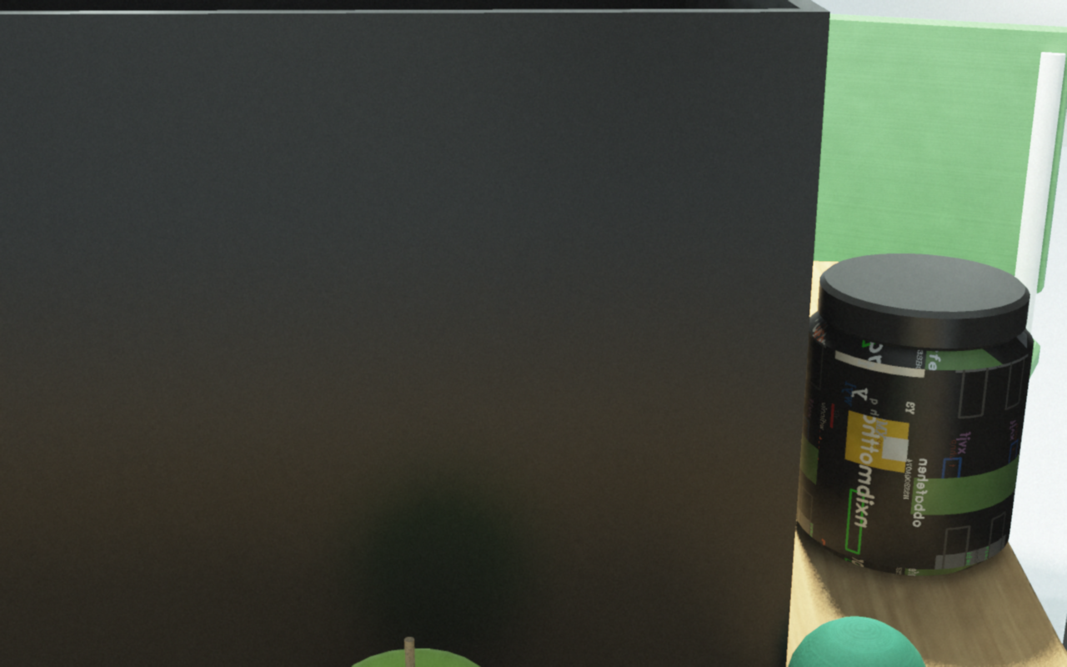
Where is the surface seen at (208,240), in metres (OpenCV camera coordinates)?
(-0.088, -0.025, 0.378)

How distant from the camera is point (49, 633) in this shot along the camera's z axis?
0.420m

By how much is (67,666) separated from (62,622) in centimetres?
1.5

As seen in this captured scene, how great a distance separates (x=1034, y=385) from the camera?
286.0 cm

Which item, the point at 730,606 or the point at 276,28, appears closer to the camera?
the point at 276,28

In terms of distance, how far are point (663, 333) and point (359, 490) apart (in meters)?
0.099

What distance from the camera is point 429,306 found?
38.5 cm

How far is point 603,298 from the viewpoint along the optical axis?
1.259 feet

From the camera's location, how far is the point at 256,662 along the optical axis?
1.388 ft

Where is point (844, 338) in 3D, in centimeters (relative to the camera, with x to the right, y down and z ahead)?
(11.4, 0.2, 50.9)

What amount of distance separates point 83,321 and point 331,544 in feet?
0.313

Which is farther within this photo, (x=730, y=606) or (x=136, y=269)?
(x=730, y=606)

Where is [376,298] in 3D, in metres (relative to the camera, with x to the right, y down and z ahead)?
(-0.043, -0.010, 0.384)

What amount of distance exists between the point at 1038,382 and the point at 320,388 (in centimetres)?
272.1

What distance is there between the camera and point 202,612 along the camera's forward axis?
1.369 ft

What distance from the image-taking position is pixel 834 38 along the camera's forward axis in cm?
178.5

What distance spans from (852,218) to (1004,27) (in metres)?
0.309

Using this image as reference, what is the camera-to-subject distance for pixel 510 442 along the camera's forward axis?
0.398 metres

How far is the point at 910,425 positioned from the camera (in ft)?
1.634

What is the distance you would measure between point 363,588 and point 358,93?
0.484 feet
